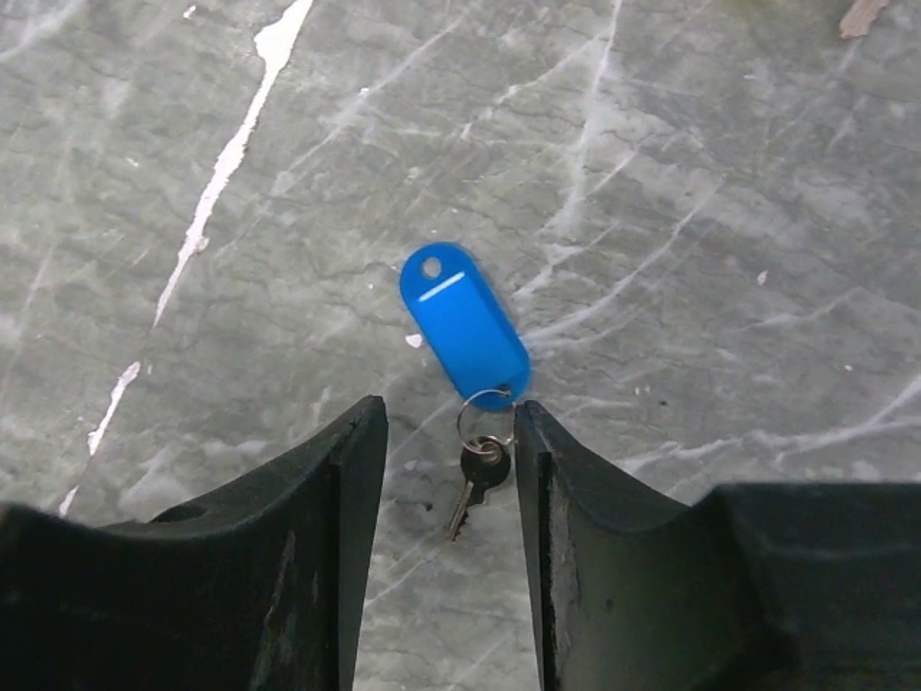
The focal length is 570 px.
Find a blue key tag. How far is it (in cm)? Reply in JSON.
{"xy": [449, 298], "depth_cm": 15.4}
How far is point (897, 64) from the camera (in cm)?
15.1
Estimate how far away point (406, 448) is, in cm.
16.0
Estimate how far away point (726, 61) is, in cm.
15.3
